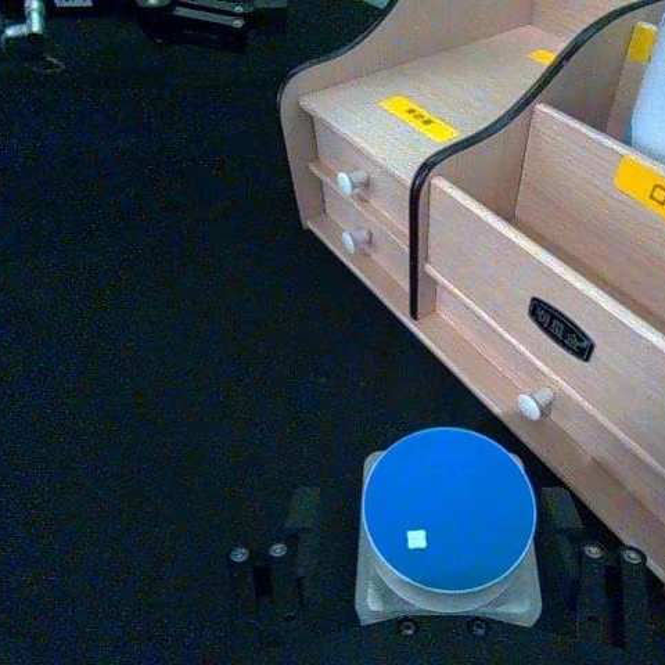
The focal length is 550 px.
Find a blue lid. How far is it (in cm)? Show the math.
Pixel: (446, 499)
Edges: (363, 510), (535, 510)
Apparent span = 535 - 363 = 172 px
Actual span ~ 5.3 cm
Depth = focal length * actual span / apparent span = 550 * 5.3 / 172 = 16.9 cm
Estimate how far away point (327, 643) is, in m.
0.10
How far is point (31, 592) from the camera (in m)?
0.20
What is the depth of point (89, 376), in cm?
27.0
